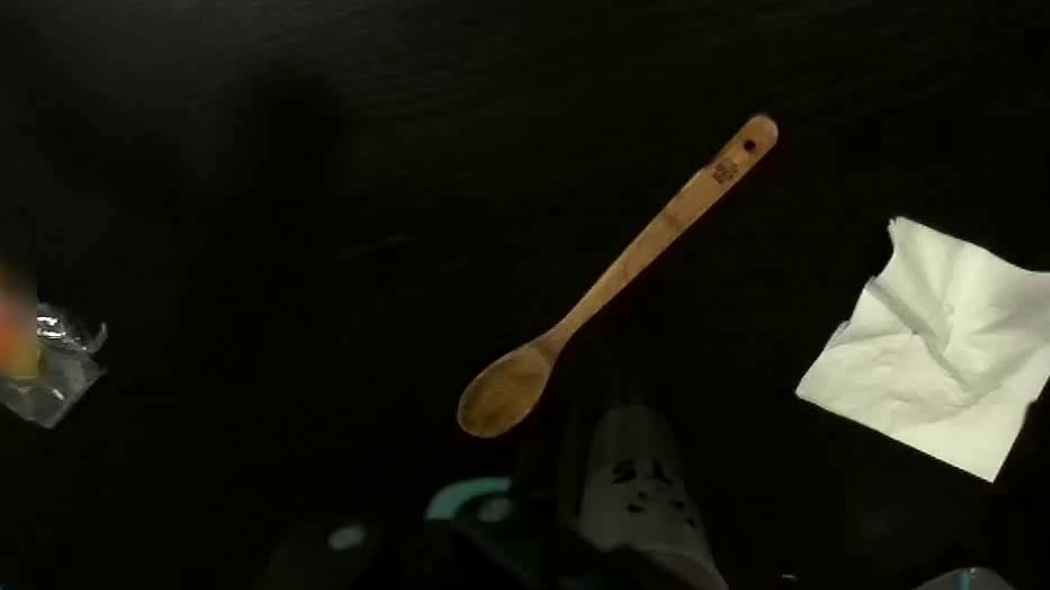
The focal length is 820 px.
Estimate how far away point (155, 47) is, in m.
0.480
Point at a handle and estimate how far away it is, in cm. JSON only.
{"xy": [757, 137], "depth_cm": 51.0}
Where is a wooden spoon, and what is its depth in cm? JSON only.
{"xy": [497, 399], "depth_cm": 60.0}
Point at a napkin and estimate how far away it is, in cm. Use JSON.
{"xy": [937, 362], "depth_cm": 58.8}
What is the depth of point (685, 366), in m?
0.592
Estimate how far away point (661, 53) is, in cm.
49.0
